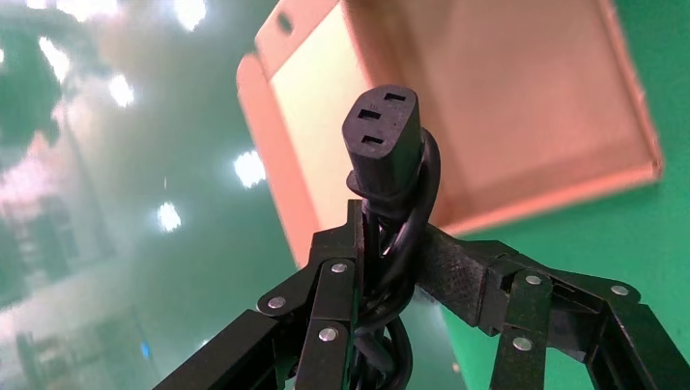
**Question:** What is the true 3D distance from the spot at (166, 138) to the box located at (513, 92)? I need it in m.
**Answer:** It's about 0.527 meters.

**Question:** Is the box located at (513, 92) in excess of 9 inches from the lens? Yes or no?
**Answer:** yes

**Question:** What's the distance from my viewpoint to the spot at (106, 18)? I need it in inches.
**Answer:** It's 27.5 inches away.

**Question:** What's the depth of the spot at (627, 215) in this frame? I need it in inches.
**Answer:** About 13.2 inches.

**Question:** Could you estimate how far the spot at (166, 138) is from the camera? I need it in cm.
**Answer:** Somewhere near 67.3 centimeters.

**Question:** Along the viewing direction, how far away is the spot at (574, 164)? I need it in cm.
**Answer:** The depth is 35.0 centimeters.

